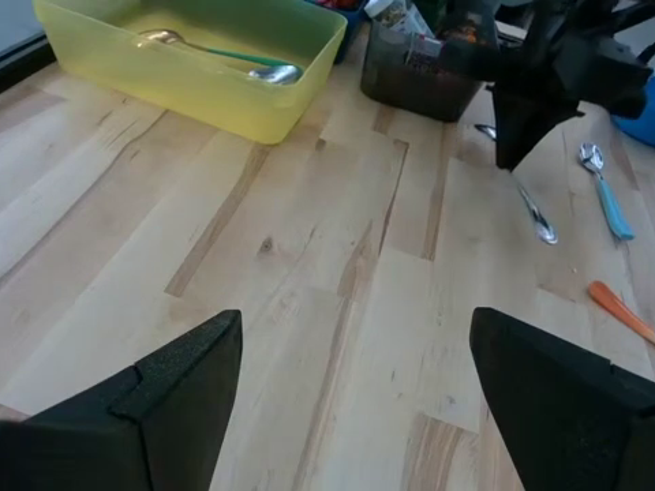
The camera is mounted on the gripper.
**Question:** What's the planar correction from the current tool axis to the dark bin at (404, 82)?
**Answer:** 8.1 centimeters to the right, then 6.3 centimeters up

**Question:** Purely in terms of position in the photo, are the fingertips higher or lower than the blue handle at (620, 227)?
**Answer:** Lower

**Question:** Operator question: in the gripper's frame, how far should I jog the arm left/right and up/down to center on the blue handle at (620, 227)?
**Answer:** 27.9 centimeters to the right, then 6.8 centimeters down

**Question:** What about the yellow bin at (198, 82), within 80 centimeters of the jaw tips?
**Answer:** Yes

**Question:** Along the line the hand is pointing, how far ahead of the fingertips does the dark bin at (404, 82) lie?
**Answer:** 41.7 centimeters

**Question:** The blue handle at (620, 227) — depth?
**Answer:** 42.2 centimeters

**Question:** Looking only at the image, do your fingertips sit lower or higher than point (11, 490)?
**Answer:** Higher

